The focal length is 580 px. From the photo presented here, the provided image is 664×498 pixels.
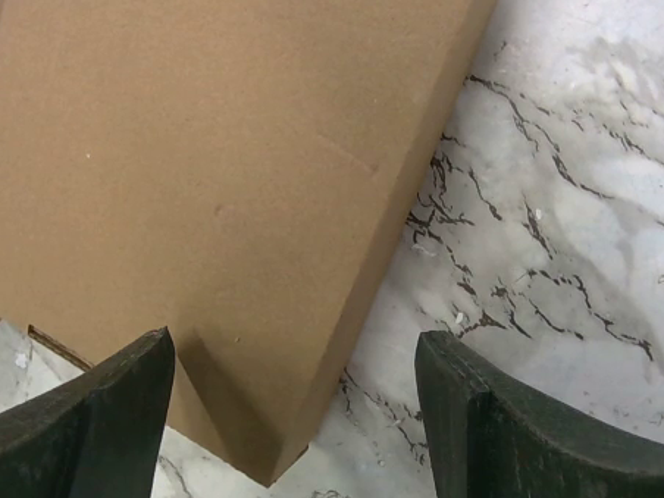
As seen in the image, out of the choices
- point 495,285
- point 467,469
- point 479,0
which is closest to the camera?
point 467,469

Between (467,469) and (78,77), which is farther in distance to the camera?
(78,77)

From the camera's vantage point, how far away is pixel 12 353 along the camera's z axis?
0.225 m

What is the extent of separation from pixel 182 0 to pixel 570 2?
9.8 cm

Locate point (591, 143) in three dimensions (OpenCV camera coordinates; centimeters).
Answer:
(6.6, -2.7, 14.8)

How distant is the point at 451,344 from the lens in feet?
0.428

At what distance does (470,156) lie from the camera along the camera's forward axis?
15.9cm

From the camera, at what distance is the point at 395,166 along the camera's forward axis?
0.440 ft

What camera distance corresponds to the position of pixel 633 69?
144 millimetres

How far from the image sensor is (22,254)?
0.571 feet

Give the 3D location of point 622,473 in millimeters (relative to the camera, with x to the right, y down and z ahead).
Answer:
(27, 21, 54)

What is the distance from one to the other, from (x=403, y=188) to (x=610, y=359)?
0.071 metres

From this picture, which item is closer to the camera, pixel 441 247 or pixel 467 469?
pixel 467 469

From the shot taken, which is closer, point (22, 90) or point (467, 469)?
point (467, 469)

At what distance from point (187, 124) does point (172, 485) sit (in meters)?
0.129

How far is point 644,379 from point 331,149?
9.9cm

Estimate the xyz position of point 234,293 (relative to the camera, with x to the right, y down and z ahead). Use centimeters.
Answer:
(-2.5, 1.1, 15.0)

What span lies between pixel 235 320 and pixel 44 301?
66 millimetres

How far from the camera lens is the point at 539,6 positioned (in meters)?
0.150

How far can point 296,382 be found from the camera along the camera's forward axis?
0.146 metres

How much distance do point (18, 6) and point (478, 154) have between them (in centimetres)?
13.9

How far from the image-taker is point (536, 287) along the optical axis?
0.155 m

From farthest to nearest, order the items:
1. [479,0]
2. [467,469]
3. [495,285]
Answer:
[495,285]
[479,0]
[467,469]
